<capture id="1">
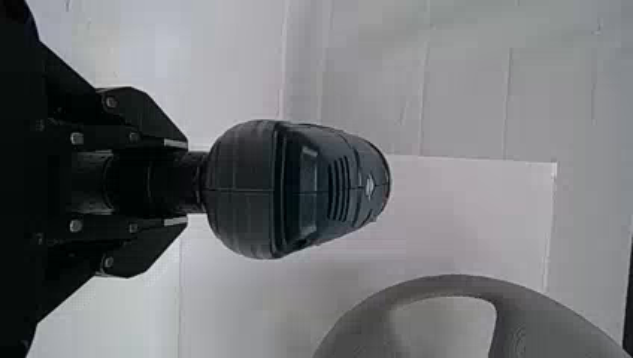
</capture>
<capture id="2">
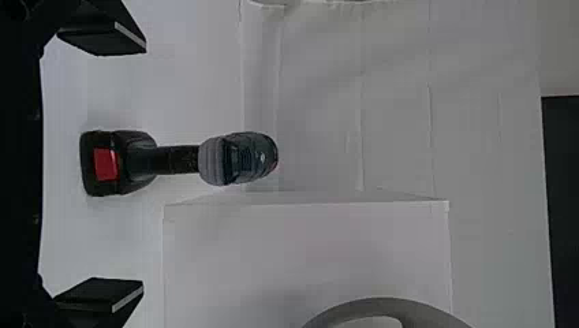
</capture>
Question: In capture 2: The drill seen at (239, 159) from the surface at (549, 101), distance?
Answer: I'd say 1206 mm.

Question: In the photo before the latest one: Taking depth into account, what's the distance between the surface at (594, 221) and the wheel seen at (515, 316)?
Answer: approx 905 mm

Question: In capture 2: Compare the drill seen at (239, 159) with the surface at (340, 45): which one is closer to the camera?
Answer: Looks like the drill seen at (239, 159).

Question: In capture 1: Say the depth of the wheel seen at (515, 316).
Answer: The camera is 236 mm from the wheel seen at (515, 316).

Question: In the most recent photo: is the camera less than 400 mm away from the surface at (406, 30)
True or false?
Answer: False.

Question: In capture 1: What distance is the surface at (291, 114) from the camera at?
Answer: About 932 mm from the camera.

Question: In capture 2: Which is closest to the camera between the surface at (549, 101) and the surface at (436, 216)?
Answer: the surface at (436, 216)

